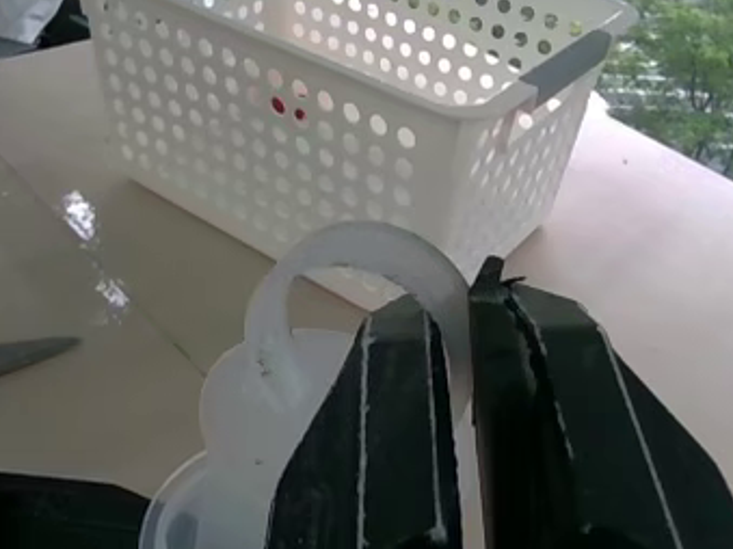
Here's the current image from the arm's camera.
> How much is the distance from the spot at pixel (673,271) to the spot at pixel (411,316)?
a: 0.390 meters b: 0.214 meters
a
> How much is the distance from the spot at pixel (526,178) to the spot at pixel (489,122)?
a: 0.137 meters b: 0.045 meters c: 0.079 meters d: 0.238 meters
c
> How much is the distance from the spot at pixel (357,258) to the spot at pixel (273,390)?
0.020 meters
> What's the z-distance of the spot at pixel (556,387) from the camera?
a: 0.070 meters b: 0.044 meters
a
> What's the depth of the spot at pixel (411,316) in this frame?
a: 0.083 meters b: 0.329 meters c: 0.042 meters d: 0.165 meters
a
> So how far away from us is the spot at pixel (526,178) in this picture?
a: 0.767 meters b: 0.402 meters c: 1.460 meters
b
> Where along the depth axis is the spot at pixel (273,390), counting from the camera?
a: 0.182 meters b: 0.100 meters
b
